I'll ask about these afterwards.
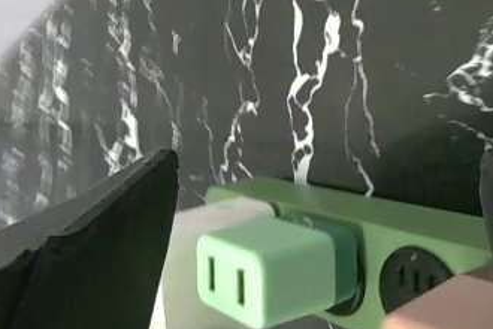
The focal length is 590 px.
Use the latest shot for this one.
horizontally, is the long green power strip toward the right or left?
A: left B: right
B: right

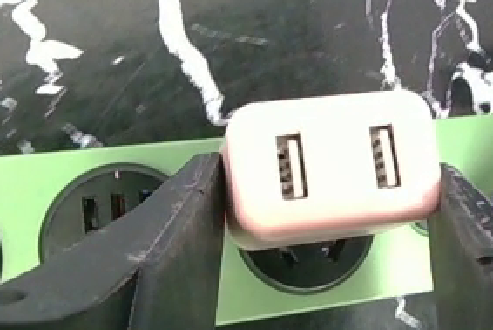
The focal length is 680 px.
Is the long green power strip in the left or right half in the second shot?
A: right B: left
B: left

